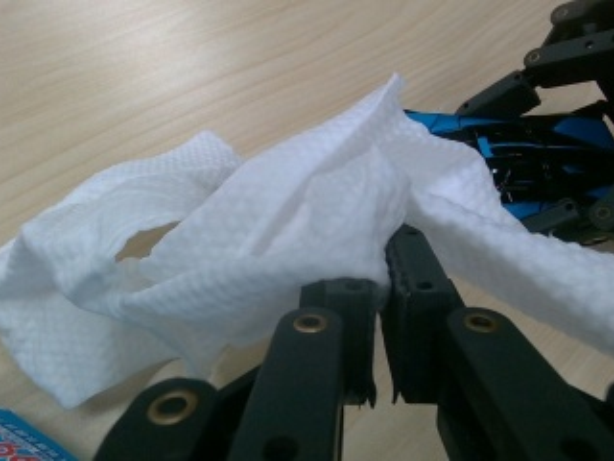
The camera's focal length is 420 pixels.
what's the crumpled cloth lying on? a light wood-look table
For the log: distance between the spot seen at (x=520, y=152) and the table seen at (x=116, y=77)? 21 cm.
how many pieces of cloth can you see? just one
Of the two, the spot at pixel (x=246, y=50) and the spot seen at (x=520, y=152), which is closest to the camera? The spot seen at (x=520, y=152).
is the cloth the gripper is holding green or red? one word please white
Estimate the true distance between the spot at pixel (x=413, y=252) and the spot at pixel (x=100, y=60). 23 cm.
